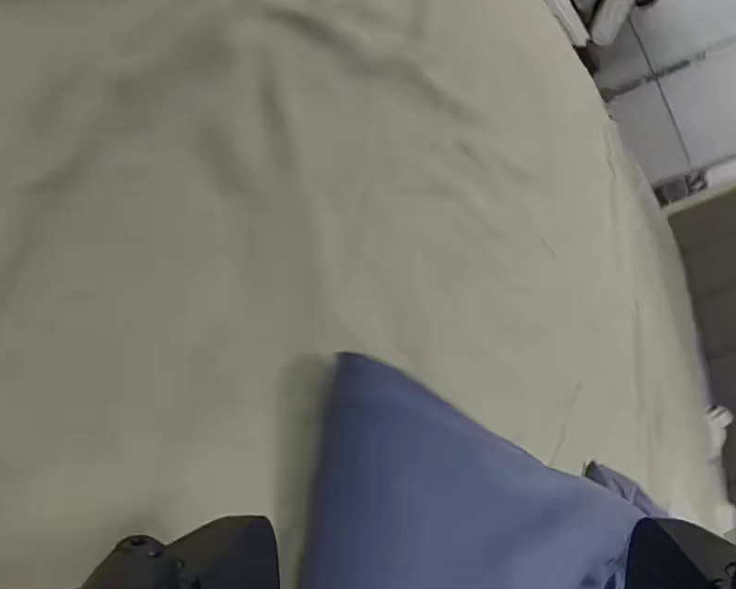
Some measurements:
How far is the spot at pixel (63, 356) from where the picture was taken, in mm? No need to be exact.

About 105 mm

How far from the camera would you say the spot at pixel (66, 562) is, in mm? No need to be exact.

About 89 mm

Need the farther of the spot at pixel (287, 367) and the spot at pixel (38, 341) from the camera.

The spot at pixel (287, 367)

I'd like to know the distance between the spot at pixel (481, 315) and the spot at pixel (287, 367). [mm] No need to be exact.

About 133 mm

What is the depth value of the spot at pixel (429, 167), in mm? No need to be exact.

About 268 mm

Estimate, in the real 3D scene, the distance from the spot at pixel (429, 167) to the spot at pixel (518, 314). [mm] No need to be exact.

About 101 mm

